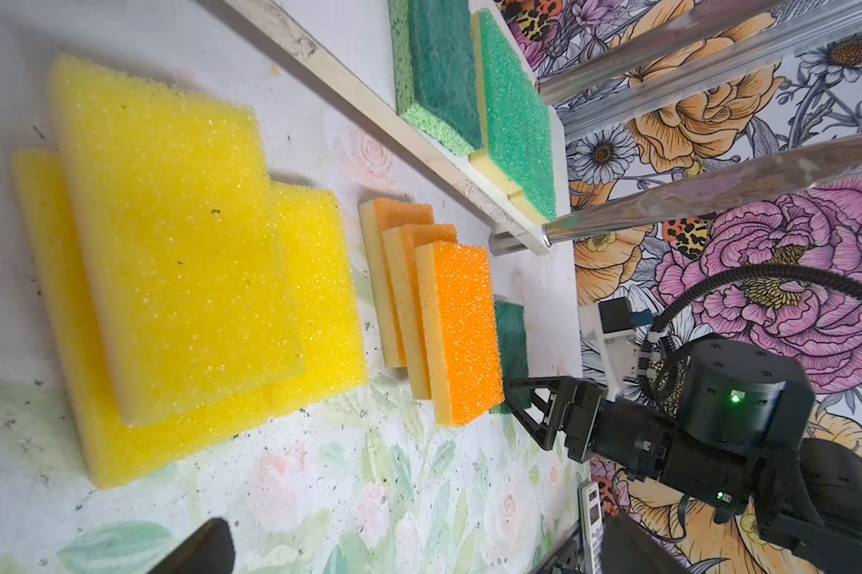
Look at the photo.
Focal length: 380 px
How long is it, the orange sponge at pixel 453,268? Answer: 11.4 cm.
